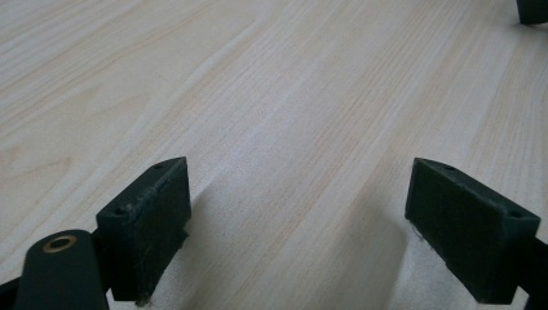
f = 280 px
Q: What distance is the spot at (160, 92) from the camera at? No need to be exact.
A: I'd estimate 13 centimeters.
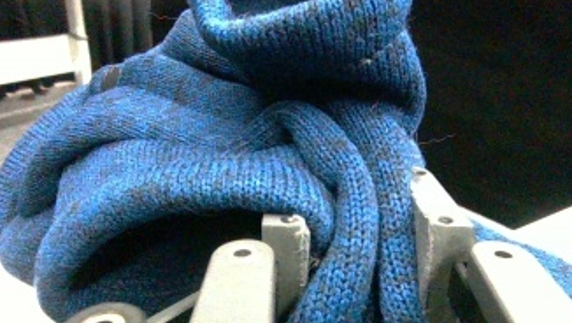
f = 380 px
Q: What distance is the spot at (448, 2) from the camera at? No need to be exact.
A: I'd estimate 116 centimeters.
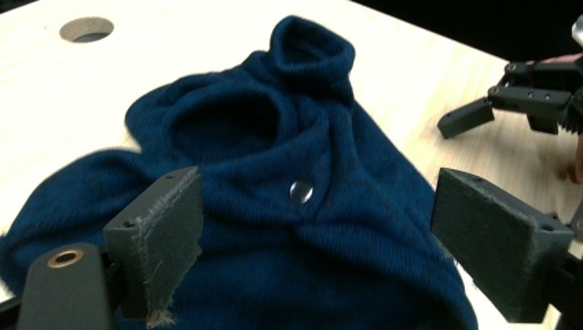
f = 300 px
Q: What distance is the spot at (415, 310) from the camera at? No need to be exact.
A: I'd estimate 14 centimeters.
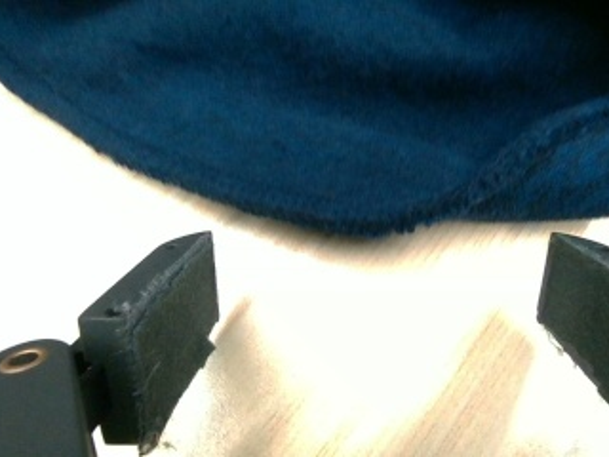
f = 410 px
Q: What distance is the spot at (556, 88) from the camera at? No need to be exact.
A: I'd estimate 11 centimeters.
